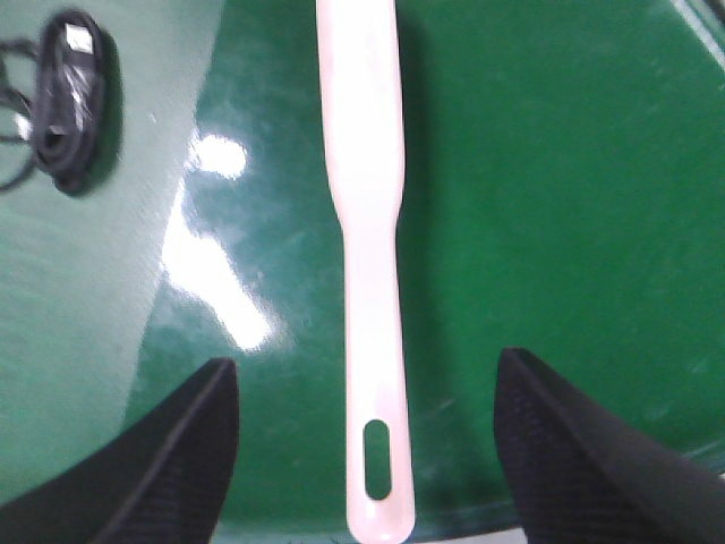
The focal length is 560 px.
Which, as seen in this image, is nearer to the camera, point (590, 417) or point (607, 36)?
point (590, 417)

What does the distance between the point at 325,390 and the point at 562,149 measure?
190 millimetres

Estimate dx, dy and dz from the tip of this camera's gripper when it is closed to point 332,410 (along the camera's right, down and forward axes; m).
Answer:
(-0.017, 0.055, 0.180)

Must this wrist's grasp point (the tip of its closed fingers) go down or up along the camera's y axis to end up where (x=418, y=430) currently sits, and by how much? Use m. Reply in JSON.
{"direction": "down", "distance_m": 0.065}

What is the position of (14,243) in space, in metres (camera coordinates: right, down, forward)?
(-0.199, -0.005, 0.320)

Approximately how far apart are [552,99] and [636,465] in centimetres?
28.7

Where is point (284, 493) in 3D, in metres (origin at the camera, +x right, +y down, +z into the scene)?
(-0.041, 0.127, 0.294)

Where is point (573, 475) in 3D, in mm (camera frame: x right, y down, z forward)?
(31, 32, 81)

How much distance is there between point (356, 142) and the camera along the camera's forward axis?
0.264 metres

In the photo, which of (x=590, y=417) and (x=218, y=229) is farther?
(x=218, y=229)

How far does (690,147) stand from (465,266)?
145mm

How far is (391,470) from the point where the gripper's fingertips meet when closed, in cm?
11.1

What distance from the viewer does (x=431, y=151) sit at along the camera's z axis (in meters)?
0.322

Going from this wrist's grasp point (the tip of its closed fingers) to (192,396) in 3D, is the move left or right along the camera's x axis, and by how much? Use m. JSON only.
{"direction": "left", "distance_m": 0.029}

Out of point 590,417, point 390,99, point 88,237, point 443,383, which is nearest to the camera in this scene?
point 590,417

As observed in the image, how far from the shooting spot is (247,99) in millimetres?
330

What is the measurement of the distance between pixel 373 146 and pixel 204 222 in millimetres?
115

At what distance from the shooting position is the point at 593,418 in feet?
0.288

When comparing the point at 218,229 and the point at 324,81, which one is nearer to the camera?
the point at 324,81

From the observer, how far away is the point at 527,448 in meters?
0.100

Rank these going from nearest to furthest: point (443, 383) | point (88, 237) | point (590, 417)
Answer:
point (590, 417) < point (443, 383) < point (88, 237)

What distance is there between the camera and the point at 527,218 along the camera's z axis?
1.028 feet

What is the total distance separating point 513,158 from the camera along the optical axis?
0.320 metres

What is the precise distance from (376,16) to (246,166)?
11.0 centimetres

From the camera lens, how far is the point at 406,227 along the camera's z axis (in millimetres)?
313

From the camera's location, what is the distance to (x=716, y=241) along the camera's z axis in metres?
0.308

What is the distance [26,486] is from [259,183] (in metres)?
0.205
